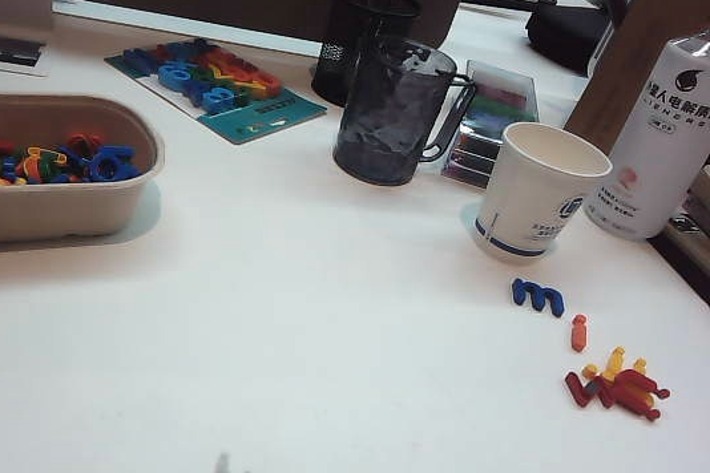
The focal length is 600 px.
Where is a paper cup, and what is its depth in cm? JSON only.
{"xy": [548, 168], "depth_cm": 39.3}
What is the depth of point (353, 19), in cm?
57.3
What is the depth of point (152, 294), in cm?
34.6
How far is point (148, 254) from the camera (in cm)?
37.2
